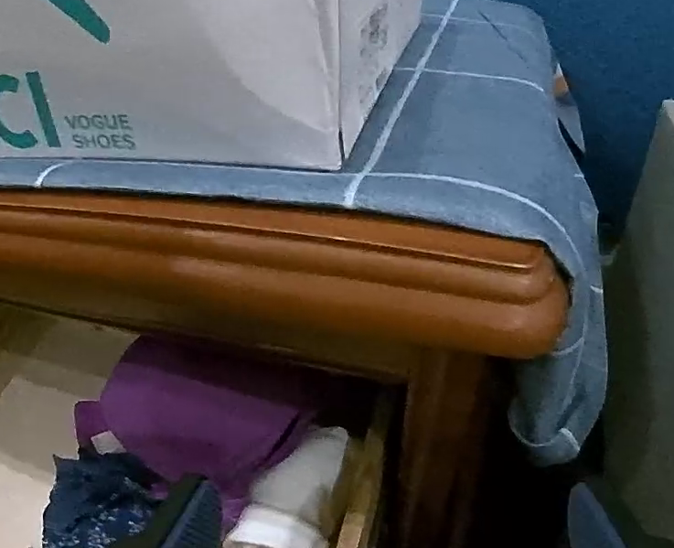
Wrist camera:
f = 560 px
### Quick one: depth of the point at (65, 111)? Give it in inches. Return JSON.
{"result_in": 8.1}

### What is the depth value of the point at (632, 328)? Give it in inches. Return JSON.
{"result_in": 13.9}

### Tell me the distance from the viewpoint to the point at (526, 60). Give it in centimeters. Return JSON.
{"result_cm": 30.8}

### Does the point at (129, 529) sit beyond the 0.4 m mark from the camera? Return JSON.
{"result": false}

